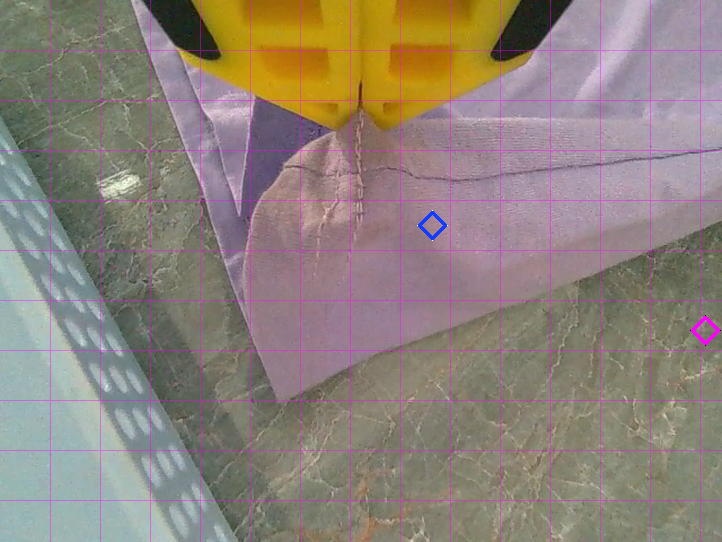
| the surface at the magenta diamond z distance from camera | 0.21 meters. |
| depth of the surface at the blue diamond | 0.16 meters. |
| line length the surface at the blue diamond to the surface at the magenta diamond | 0.16 meters. |
